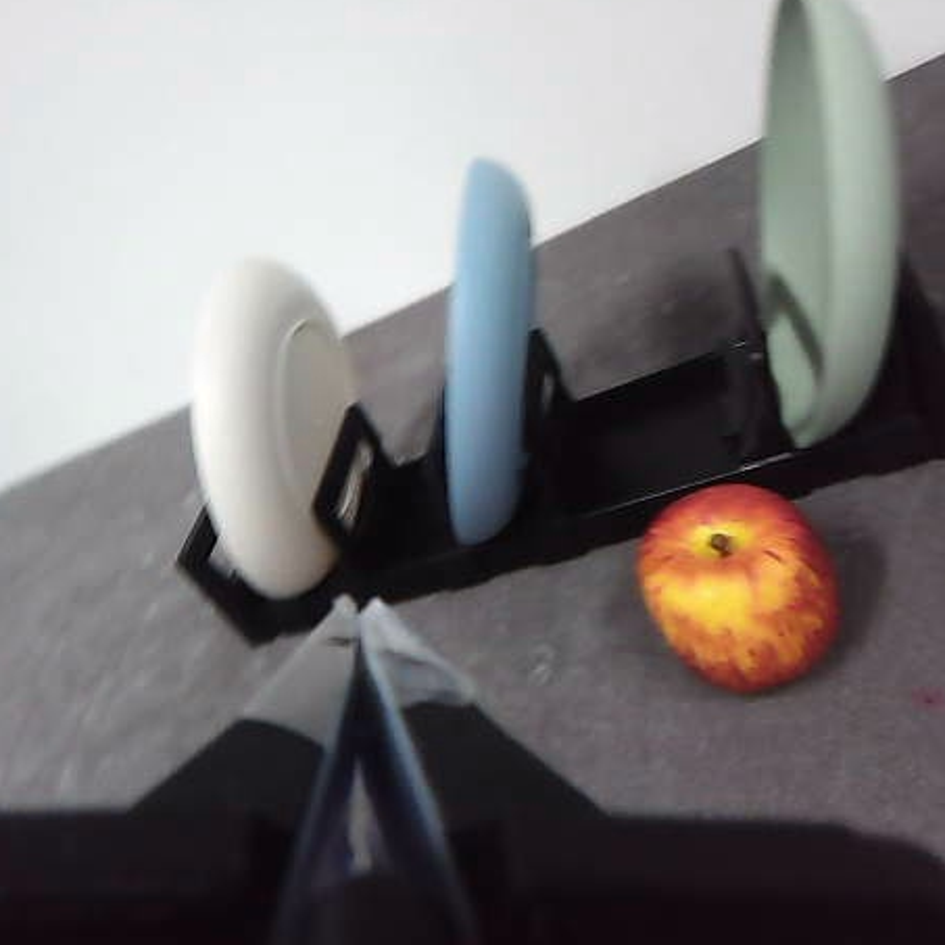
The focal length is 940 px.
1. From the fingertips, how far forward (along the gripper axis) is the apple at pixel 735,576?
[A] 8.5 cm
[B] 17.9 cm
B
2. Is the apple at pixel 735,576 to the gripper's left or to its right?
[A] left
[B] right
B
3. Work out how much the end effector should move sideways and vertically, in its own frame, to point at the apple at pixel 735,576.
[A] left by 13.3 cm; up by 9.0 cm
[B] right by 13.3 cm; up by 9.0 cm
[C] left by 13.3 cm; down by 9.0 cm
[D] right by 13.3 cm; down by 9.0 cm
D
